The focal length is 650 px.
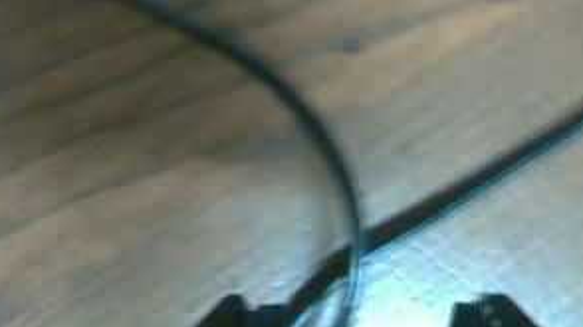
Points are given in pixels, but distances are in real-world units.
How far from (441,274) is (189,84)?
0.090 meters

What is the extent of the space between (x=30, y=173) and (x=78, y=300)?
3.7cm

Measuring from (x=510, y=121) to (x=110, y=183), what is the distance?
11.5 centimetres

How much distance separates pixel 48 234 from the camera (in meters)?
0.184

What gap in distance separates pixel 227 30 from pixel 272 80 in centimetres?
1.9

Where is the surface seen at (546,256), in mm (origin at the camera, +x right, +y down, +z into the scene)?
(76, 28, 187)

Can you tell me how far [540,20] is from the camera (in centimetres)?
18.5

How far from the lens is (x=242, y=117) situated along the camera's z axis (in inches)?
7.24

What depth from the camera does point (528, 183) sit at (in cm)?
18.6

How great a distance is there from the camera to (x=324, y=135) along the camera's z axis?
0.606 ft

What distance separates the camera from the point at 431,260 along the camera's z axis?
18.6 centimetres

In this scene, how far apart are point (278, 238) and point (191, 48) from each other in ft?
0.193

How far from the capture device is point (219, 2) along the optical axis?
18.3cm

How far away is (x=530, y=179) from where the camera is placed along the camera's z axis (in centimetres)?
18.6

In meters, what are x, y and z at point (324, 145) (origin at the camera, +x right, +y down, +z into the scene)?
(0.010, -0.005, 0.185)

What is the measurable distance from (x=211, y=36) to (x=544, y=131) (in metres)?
0.102

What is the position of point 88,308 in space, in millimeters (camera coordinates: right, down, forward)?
(-54, 38, 185)

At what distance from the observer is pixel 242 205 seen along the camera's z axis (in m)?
0.185
